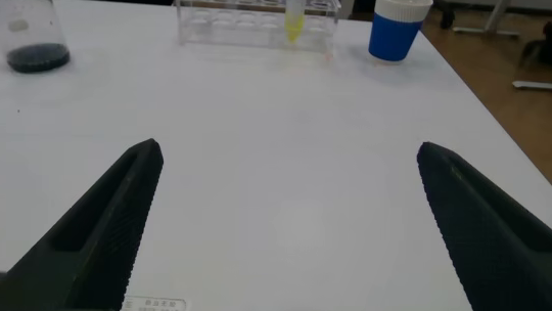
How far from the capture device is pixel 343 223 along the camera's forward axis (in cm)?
28.0

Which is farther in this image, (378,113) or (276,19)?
(276,19)

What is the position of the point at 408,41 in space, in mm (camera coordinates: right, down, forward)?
(192, -166, 493)

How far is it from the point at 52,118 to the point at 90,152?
8.0cm

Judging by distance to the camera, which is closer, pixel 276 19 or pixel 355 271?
pixel 355 271

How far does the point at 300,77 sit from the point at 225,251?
0.946 feet

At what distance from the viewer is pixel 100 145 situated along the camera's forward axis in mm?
327

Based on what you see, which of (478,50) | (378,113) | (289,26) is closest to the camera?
(378,113)

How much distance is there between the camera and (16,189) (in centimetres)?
27.5

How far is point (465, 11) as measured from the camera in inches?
126.87

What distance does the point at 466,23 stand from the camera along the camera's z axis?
2972mm

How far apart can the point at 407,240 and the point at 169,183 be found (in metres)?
0.210

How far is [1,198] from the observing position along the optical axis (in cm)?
26.7

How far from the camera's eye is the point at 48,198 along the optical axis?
27.2cm

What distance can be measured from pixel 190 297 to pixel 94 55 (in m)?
0.397

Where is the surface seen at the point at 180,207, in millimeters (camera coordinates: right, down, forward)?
(-81, 44, 278)

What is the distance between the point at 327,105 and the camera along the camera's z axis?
41.5 cm

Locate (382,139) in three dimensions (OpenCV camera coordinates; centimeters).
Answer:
(11.8, -1.7, 37.3)

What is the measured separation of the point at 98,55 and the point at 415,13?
1.459ft

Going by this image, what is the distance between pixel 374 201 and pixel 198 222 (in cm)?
15.7

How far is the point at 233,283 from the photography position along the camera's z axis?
0.757ft

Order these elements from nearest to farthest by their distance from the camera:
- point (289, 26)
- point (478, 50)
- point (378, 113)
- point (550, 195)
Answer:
point (550, 195) < point (378, 113) < point (289, 26) < point (478, 50)
